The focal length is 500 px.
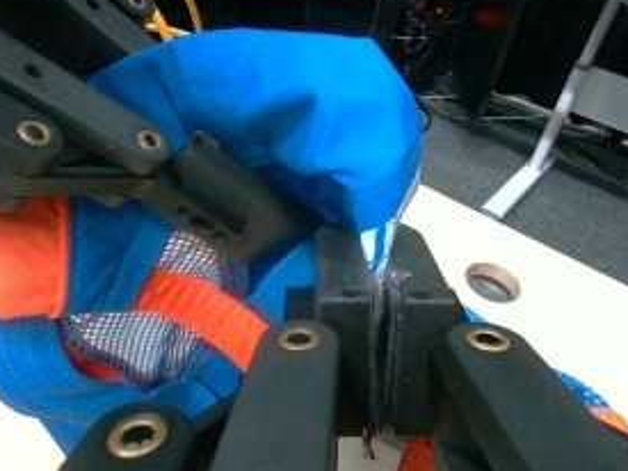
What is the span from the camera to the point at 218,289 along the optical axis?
137 millimetres

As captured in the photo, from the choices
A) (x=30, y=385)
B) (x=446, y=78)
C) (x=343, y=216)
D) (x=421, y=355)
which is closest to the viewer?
(x=421, y=355)

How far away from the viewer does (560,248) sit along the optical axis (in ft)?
4.730

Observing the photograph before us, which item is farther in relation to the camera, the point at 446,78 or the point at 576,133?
the point at 446,78

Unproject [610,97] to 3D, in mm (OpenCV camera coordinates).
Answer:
(882, -410, 1467)

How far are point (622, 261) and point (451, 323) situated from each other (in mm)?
1604

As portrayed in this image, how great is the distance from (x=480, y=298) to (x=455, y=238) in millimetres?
76

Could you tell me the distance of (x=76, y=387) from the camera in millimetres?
134

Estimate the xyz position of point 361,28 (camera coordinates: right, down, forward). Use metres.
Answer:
(0.143, -0.615, 1.478)

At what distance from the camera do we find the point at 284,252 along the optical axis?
0.115m

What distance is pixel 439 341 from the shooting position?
7.9 cm

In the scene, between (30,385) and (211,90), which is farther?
(30,385)

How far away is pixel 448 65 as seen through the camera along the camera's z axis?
2084 millimetres

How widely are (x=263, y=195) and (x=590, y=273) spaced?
456 mm

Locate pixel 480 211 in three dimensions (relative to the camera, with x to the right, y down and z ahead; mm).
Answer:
(509, -73, 1514)

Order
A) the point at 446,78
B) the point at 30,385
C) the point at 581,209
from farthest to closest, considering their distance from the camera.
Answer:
the point at 446,78 → the point at 581,209 → the point at 30,385

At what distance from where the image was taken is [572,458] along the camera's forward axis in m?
0.049

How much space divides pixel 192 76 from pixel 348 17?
1497 millimetres

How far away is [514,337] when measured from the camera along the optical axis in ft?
0.232

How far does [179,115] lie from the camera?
0.116 metres

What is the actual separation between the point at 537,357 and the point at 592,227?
168.2cm

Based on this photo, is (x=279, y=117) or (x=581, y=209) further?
(x=581, y=209)

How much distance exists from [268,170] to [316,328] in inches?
1.63
